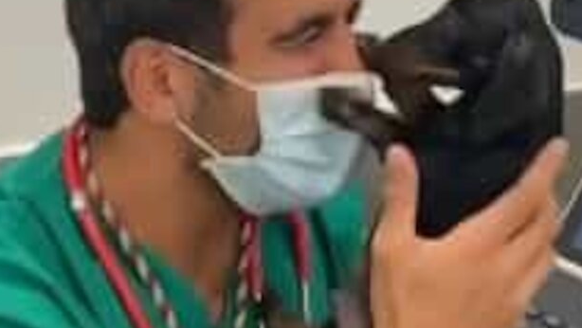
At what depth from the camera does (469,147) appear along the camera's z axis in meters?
1.44

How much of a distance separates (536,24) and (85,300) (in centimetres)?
41

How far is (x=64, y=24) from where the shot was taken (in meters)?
1.84

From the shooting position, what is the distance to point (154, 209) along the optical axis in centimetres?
151

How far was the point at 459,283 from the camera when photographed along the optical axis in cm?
133

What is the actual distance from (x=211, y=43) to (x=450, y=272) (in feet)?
0.88

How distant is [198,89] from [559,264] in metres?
0.41

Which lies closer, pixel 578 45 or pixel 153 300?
pixel 153 300

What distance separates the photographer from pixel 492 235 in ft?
4.40

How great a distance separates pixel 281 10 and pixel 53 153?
222 millimetres

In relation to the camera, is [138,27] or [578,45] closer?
[138,27]

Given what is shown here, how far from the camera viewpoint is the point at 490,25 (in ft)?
4.78

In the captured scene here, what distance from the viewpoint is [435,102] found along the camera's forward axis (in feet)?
4.78

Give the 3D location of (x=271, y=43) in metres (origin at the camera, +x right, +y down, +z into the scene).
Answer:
(-0.01, -0.09, 1.45)

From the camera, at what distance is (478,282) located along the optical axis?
1339 mm

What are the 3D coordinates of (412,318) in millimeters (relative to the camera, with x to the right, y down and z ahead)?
(86, 108, 1335)

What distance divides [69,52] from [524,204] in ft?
2.30

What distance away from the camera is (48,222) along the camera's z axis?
147cm

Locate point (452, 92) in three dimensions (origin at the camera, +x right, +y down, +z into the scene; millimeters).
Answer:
(124, -55, 1454)

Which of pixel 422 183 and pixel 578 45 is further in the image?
pixel 578 45

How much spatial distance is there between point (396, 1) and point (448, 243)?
2.53 ft
